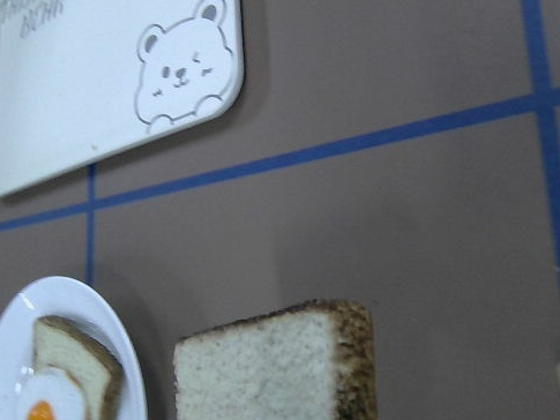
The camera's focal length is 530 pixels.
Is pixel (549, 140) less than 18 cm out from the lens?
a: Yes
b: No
b
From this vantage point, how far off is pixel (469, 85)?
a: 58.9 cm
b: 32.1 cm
b
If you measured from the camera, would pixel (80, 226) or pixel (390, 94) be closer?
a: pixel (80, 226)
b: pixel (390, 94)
b
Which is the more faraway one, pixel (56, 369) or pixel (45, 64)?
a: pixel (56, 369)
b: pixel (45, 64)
b
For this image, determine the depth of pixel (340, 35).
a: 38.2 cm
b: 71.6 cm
a
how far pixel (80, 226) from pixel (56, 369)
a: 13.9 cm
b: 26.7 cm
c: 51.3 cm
a
